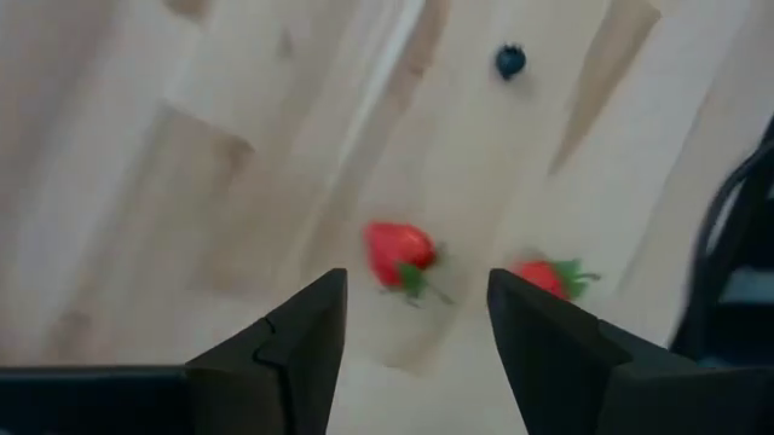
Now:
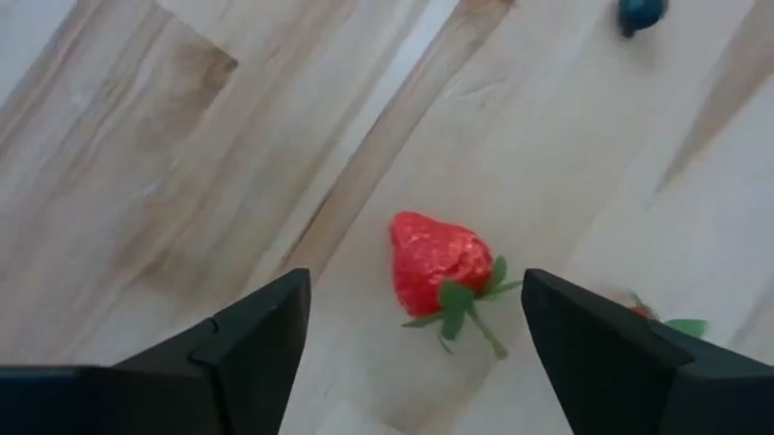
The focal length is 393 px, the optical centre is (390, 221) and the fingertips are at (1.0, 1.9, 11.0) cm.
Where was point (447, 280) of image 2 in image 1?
[400, 259]
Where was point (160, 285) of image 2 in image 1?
[219, 286]
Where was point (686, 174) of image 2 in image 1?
[567, 164]
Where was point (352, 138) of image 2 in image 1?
[331, 180]
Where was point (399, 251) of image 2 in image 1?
[371, 247]
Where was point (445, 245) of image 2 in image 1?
[397, 238]
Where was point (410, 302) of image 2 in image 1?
[382, 278]
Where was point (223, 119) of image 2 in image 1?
[248, 184]
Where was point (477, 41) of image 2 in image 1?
[403, 103]
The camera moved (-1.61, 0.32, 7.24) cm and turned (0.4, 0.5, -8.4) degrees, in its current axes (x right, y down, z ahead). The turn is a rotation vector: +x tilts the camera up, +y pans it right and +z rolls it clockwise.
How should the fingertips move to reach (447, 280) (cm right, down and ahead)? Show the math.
Match in image 1: (400, 259)
Lens distortion: small
Corrected for the turn = (400, 259) rotated by (-0.4, -0.5, 8.4) degrees = (391, 263)
Shift in x = 391 − 447 = -56 px
Pixels from centre = 391 − 390 = 1 px
Depth = (focal length × move right − pixels from centre × move ahead) ÷ shift = (393 × (-1.61) − 1 × 7.24) ÷ (-56) = (-632.73 − 7.24) ÷ (-56) = -639.97 ÷ (-56) = 11.4 cm
Right of the camera = (x − centre x) × depth ÷ focal length = (447 − 390) × 11.4 ÷ 393 = 1.7 cm
Down from the camera = (y − centre y) × depth ÷ focal length = (280 − 221) × 11.4 ÷ 393 = 1.7 cm
From the fingertips = (right, down, depth) − fingertips = (1.7, 1.7, 11.4) − (1.0, 1.9, 11.0) = (0.7, -0.2, 0.4) cm
Between the fingers? yes
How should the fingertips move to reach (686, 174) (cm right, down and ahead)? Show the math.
Match in image 1: (567, 164)
Lens distortion: small
Corrected for the turn = (567, 164) rotated by (-0.4, -0.5, 8.4) degrees = (569, 193)
Shift in x = 569 − 686 = -117 px
Pixels from centre = 569 − 390 = 179 px
Depth = (focal length × move right − pixels from centre × move ahead) ÷ shift = (393 × (-1.61) − 179 × 7.24) ÷ (-117) = (-632.73 − 1295.96) ÷ (-117) = -1928.69 ÷ (-117) = 16.5 cm
Right of the camera ≈ 12.6 cm
Down from the camera ≈ -2.0 cm
From the fingertips = (right, down, depth) − fingertips = (12.6, -2.0, 16.5) − (1.0, 1.9, 11.0) = (11.6, -3.9, 5.5) cm
Between the fingers? no
